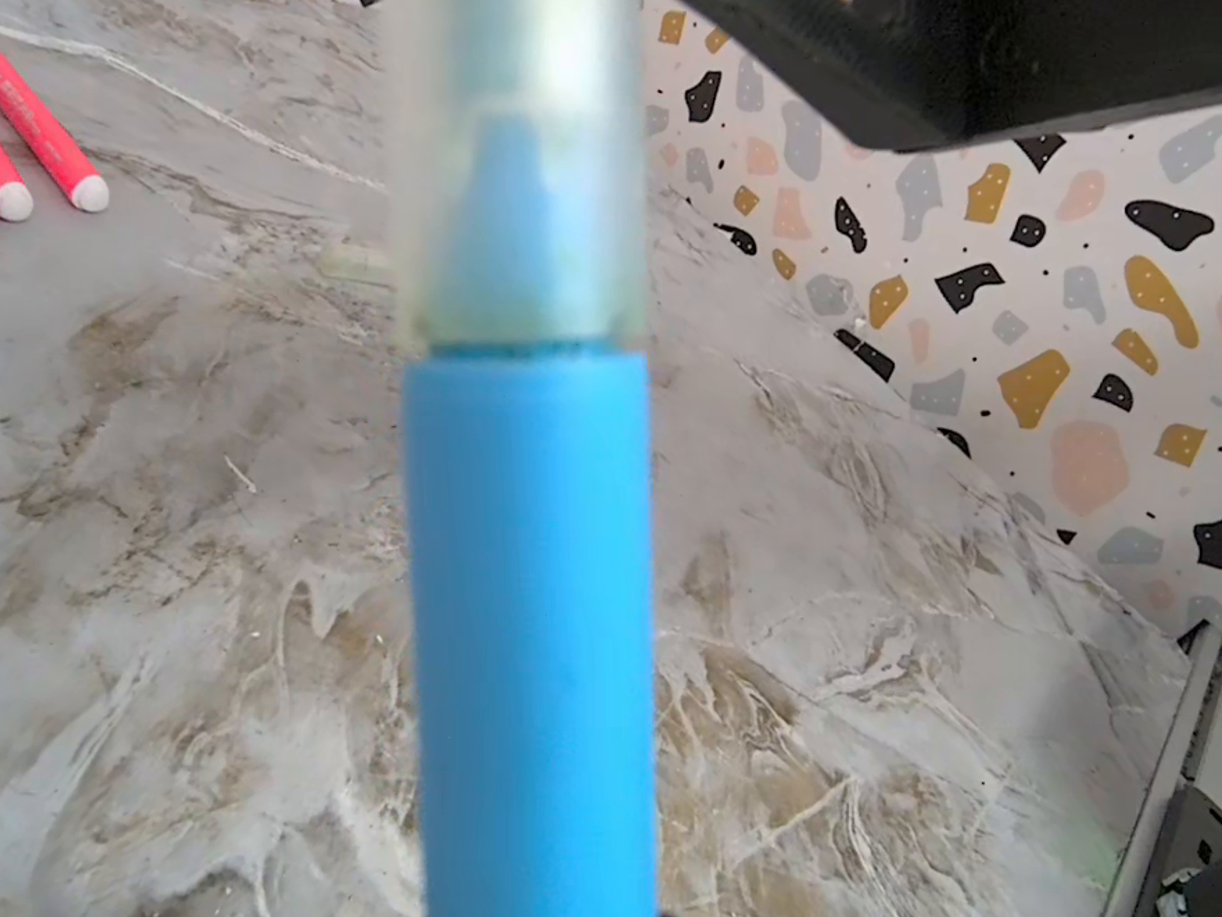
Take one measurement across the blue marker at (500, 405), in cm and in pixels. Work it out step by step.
Actual span ≈ 1.4 cm
Opposite edges: (405, 409), (647, 400)
Apparent span = √((647 - 405)² + (409 - 400)²) = 242 px
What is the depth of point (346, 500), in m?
0.35
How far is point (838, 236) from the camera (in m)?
0.75
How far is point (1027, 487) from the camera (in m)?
0.70
